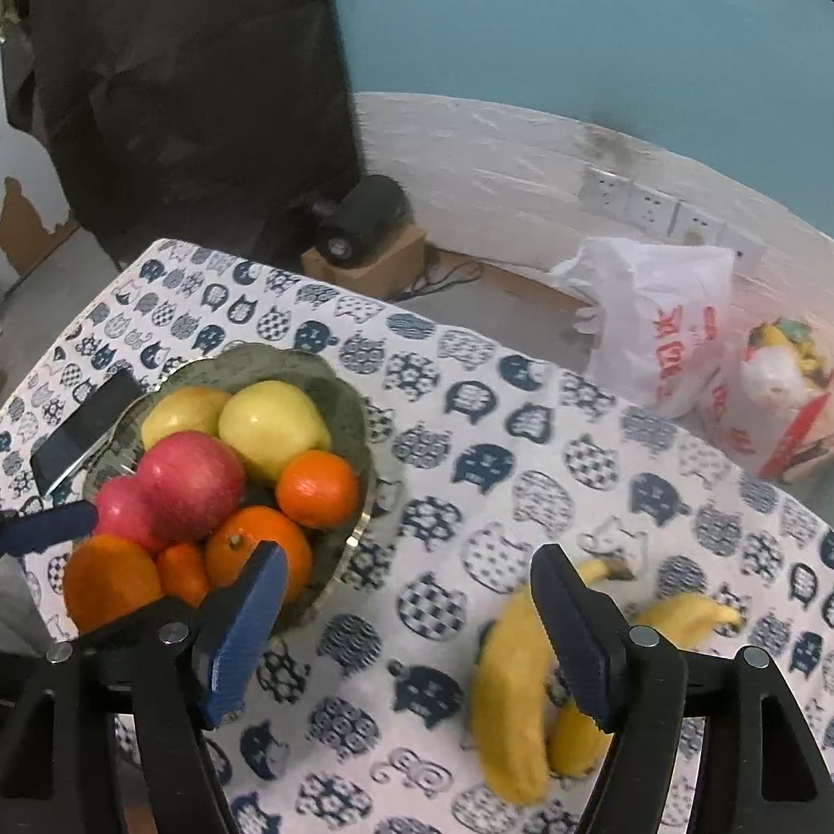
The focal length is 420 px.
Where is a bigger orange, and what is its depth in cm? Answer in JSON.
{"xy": [111, 576], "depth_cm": 18.0}
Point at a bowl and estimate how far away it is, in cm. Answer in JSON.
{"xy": [240, 366], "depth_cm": 31.0}
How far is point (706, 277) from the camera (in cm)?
50.2
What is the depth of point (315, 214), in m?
0.758
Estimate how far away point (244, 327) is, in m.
0.385
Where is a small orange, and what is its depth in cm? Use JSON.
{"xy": [316, 493], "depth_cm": 22.9}
